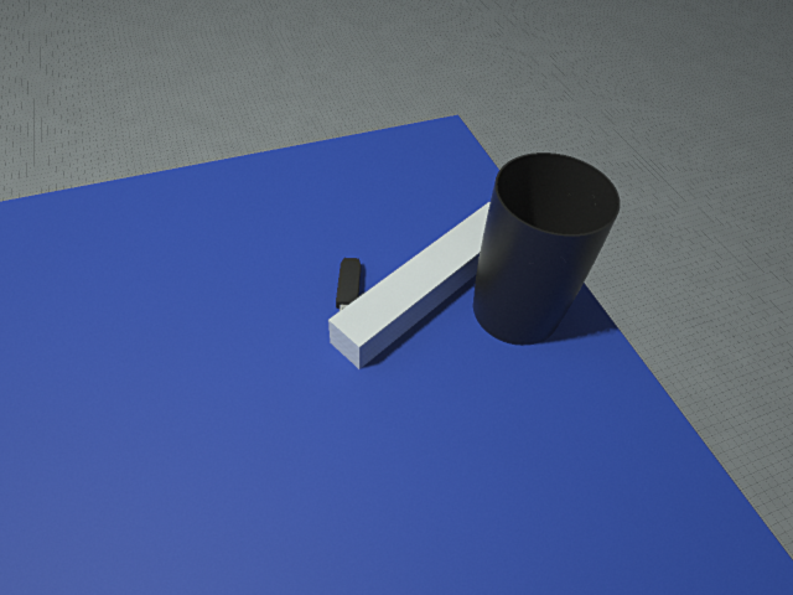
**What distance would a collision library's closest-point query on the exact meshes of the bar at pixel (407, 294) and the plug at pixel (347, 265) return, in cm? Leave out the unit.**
0.5

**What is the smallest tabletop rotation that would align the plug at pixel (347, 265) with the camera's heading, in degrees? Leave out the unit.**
2

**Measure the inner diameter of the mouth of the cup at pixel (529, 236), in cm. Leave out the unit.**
6.4

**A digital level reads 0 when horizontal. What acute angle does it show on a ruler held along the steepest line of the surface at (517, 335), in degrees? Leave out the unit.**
85

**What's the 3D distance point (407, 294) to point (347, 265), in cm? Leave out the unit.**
5.6

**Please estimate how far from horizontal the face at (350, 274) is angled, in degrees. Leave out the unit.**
0

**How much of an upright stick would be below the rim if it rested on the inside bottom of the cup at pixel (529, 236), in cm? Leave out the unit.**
9.9

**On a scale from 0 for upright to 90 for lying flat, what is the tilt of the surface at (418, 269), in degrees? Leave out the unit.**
90

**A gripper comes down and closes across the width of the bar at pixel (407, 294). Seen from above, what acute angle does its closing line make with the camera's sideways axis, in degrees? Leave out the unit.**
41

